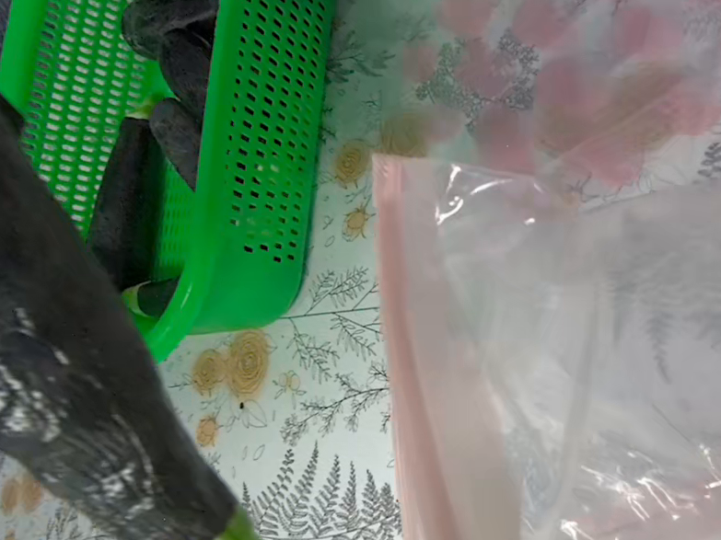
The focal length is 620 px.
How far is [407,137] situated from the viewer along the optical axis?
37.6 centimetres

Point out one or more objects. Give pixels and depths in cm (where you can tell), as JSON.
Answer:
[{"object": "bag", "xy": [692, 371], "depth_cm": 23.4}, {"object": "eggplant", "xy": [41, 362]}]

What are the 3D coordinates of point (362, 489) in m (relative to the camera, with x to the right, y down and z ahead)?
(0.004, 0.115, 0.345)

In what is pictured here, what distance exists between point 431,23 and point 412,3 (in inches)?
0.96

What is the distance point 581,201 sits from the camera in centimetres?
29.0

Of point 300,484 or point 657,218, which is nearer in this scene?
point 657,218

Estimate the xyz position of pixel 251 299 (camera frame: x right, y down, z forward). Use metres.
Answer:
(-0.058, 0.017, 0.373)

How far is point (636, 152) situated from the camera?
10.86 inches

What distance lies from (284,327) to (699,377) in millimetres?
260

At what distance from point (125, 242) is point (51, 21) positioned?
0.166 metres

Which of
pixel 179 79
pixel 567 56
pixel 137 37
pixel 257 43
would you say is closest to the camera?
pixel 567 56

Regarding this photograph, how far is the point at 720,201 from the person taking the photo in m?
0.245

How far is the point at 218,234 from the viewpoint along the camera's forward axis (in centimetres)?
33.1

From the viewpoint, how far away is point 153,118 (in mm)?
484

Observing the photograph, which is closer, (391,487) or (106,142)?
(391,487)

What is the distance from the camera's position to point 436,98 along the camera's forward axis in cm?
36.6

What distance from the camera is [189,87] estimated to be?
0.453m

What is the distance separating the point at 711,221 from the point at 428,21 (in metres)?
0.212
